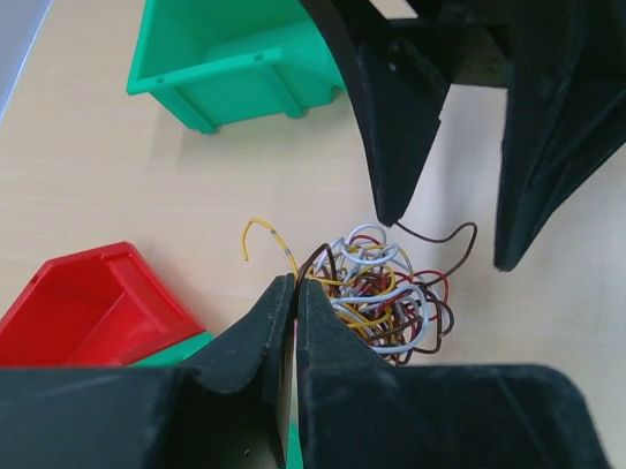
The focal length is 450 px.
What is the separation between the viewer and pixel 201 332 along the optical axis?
32.6 centimetres

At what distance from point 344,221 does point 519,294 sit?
134 millimetres

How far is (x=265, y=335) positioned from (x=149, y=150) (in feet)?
1.332

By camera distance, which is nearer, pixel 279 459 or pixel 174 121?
pixel 279 459

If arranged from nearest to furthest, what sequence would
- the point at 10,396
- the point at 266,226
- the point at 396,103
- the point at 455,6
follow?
the point at 10,396
the point at 455,6
the point at 396,103
the point at 266,226

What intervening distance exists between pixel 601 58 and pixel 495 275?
17.7 cm

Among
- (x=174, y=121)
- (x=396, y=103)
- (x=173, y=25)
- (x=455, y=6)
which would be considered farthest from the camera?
(x=174, y=121)

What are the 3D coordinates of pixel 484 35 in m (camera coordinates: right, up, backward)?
(0.066, 0.076, -0.171)

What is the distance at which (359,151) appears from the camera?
36.7 centimetres

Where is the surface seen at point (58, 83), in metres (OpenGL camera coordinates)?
(-0.311, 0.184, -0.549)

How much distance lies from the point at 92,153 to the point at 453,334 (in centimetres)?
40.9

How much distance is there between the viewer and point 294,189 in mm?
377

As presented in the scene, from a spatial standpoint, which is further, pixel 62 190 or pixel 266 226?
pixel 62 190

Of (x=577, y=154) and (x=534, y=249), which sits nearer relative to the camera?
(x=577, y=154)

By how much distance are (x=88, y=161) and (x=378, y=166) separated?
39.1 cm

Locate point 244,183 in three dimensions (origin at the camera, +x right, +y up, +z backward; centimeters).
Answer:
(-6.0, 4.4, -39.7)

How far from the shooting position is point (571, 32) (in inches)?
4.88

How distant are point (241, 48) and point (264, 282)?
24.4cm

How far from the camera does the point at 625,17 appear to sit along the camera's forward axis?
0.132 metres

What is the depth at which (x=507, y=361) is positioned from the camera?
27.9 cm

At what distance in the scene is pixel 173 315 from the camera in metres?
0.335

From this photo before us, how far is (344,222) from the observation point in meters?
0.350

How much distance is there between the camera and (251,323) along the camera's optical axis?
0.101 meters
